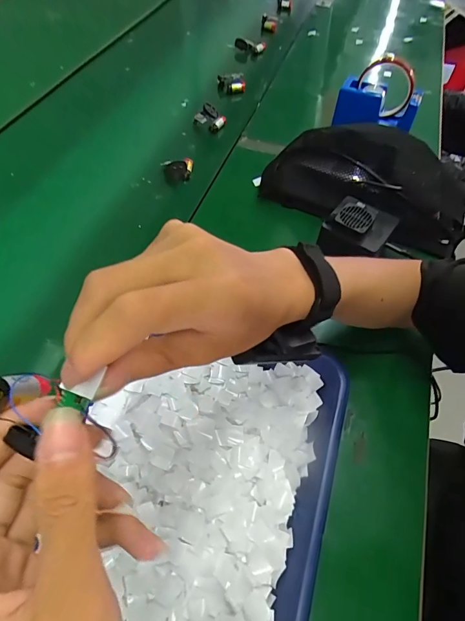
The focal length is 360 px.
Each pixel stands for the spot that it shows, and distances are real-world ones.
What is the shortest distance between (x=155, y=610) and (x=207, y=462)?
0.110m

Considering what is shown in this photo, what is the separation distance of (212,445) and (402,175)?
1.533 feet

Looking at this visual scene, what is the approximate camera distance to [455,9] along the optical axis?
146.7 cm

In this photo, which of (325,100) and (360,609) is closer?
(360,609)

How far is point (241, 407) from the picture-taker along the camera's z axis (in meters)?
0.358

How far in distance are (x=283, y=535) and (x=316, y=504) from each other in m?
0.037

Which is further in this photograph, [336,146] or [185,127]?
[185,127]

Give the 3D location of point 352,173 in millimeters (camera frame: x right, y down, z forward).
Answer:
(168, -191, 505)

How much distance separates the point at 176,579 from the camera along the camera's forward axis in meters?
0.283

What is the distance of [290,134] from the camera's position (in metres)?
0.864

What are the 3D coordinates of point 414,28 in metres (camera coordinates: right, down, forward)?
(0.507, -0.782, 1.004)

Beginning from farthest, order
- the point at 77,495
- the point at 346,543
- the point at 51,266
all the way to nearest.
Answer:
the point at 51,266 → the point at 346,543 → the point at 77,495

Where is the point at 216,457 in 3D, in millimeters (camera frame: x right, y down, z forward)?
(-15, 134, 329)

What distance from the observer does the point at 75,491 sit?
0.409 ft

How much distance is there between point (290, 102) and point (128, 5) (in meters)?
0.772

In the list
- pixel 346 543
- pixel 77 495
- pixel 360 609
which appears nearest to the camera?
pixel 77 495

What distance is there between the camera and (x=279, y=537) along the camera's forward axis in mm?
295

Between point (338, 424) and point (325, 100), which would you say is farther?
point (325, 100)

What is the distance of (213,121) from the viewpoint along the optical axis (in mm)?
647

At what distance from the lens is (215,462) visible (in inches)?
12.86

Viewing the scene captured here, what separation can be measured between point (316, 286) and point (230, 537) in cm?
21.7

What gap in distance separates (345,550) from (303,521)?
0.050 meters

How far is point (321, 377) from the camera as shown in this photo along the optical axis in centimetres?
36.9
